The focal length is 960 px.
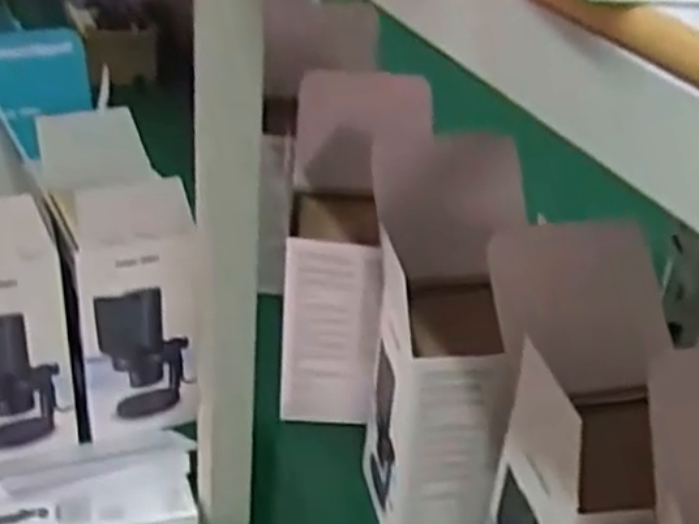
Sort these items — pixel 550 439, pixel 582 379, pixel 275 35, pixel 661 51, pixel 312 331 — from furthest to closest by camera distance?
pixel 275 35
pixel 312 331
pixel 582 379
pixel 550 439
pixel 661 51

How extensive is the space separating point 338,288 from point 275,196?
0.255 meters

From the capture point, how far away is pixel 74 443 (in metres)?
0.944

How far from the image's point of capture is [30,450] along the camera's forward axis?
0.929 meters

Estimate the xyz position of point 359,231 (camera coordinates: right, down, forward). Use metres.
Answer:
(0.010, -0.032, 1.005)

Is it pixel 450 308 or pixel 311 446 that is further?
pixel 311 446

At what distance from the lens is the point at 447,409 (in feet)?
2.685

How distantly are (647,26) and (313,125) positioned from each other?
2.798ft

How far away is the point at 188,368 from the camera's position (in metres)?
0.979

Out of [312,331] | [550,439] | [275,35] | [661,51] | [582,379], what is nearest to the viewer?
[661,51]

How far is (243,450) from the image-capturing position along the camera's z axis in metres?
0.900

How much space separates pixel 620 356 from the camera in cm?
78.7

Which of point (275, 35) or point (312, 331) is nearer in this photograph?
point (312, 331)

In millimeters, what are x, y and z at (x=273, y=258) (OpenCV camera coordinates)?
(-97, -4, 1225)

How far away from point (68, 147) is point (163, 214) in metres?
0.157

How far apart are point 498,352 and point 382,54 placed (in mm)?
399

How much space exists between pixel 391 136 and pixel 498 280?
287 mm

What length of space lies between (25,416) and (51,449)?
0.142 ft

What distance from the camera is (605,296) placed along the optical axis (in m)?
0.753

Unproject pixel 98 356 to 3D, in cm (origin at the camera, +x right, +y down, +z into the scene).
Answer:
(-24.0, 9.1, 91.6)

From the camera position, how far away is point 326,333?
984 mm

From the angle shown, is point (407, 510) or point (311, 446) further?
point (311, 446)

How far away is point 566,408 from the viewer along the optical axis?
684 millimetres
